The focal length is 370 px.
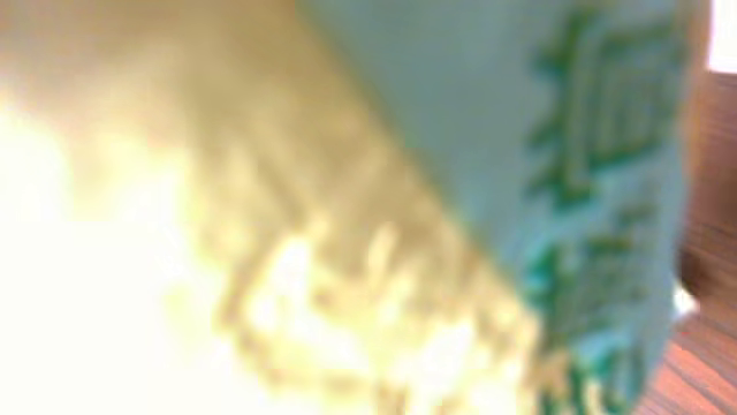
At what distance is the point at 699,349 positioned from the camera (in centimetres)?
21.7

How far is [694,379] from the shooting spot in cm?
21.5

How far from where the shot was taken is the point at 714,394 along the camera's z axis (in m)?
0.209

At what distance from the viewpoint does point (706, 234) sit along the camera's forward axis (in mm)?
228

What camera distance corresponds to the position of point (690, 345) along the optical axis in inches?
8.64

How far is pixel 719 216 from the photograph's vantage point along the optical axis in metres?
0.227
